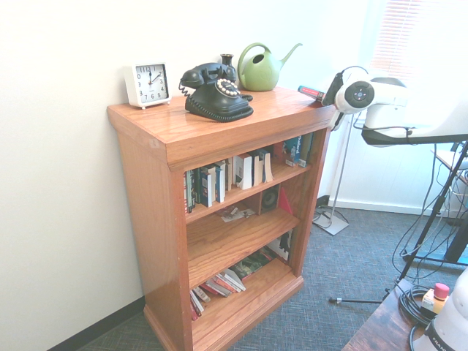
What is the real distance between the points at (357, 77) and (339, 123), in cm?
14.4
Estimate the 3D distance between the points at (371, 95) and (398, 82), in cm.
9.3
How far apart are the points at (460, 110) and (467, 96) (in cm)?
3.1
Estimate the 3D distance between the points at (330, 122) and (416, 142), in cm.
27.5
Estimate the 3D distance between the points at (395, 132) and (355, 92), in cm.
14.8
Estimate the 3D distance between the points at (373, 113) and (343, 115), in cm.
14.1
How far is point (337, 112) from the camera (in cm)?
91.7
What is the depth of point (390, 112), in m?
0.754
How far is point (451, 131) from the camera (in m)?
0.632
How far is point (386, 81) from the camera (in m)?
0.754
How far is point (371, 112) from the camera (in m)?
0.785
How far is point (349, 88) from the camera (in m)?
0.744
